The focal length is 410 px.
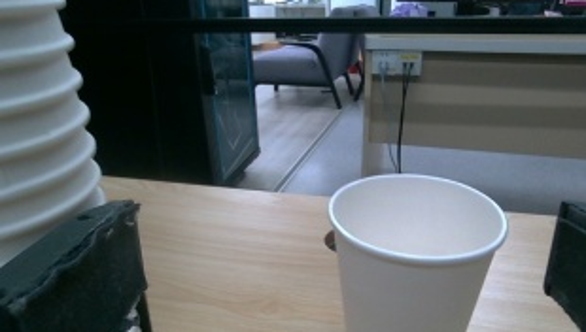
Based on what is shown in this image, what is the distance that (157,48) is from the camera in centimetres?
140.1

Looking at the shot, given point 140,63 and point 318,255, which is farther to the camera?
point 140,63

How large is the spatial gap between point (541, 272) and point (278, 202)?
0.26 m

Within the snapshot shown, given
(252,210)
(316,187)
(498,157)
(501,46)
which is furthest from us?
(498,157)

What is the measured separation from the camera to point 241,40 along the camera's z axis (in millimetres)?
1940

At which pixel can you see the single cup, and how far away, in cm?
[414,285], 17.6 cm

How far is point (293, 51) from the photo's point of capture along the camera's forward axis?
3319mm

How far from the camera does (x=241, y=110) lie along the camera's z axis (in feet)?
6.62

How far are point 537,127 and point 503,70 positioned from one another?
23.8 centimetres

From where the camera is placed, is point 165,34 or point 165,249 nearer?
point 165,249

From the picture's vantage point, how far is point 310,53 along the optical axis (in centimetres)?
328.9

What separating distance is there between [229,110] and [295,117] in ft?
4.41

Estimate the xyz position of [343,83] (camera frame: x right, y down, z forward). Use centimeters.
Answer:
(49.9, -80.7, 410.0)

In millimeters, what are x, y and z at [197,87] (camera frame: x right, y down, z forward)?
(-347, -284, 1533)

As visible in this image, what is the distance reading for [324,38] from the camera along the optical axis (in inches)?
130.42

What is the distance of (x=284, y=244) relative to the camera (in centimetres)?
38.1

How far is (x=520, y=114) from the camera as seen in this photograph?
141.8 cm

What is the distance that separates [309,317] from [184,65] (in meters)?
1.32

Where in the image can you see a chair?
[307,61]
